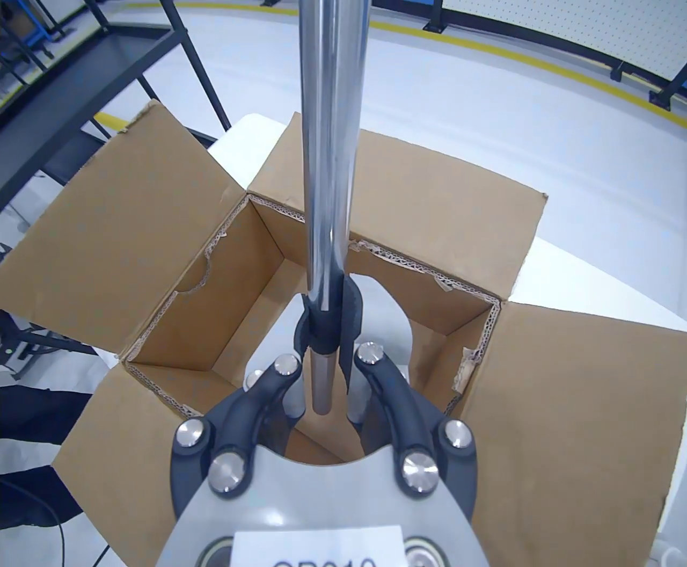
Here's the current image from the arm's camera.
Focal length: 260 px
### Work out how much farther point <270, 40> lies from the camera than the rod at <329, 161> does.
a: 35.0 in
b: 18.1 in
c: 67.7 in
c

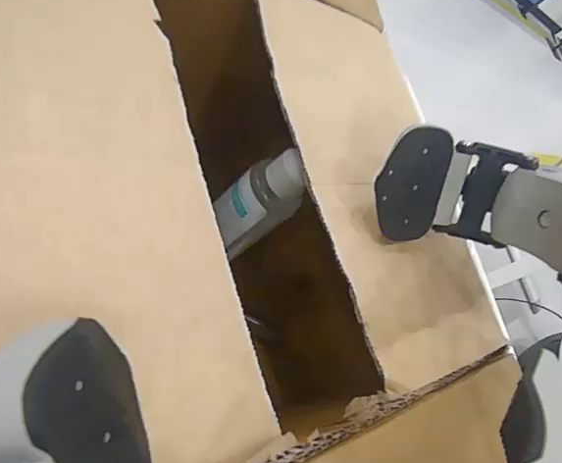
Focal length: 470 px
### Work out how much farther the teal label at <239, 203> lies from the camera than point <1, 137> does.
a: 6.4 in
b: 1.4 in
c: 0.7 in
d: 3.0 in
a

